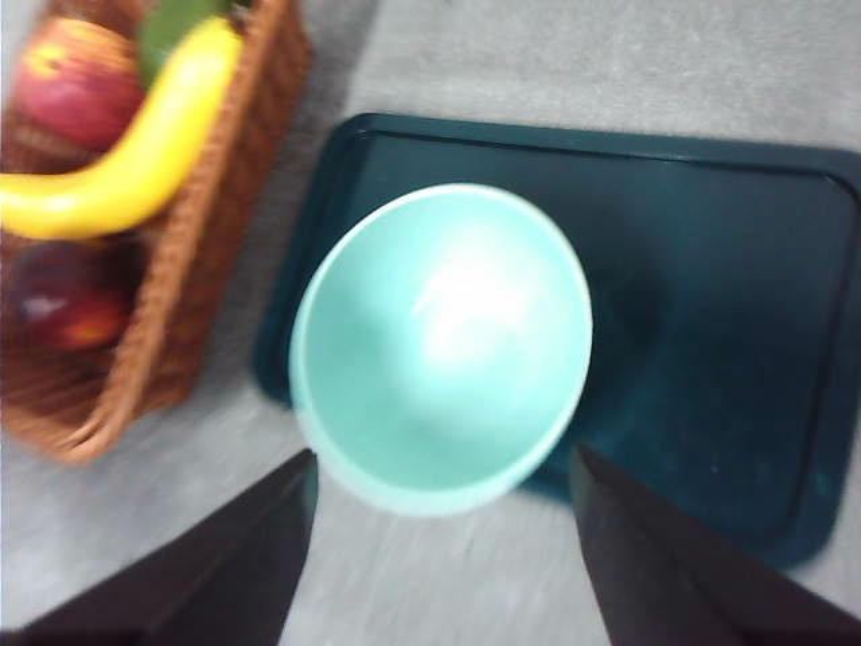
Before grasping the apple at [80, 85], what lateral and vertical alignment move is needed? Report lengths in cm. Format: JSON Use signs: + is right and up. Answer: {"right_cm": -19.9, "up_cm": 7.2}
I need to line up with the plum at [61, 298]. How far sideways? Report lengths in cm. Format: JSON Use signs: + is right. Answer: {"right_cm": -19.2}
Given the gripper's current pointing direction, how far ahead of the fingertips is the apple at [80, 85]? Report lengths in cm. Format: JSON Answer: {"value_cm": 25.5}
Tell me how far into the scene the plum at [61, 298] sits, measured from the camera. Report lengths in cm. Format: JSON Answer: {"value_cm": 30.8}
